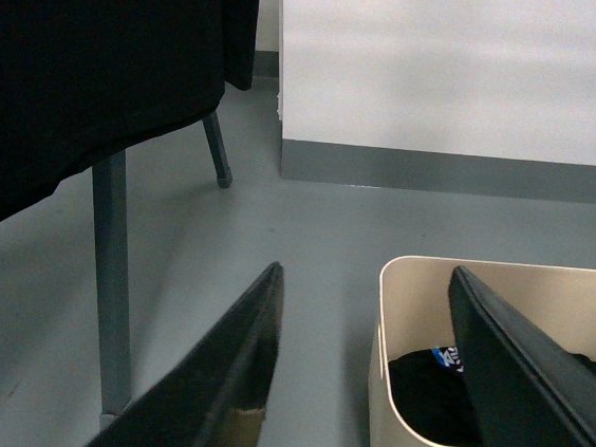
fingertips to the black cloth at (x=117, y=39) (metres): 0.33
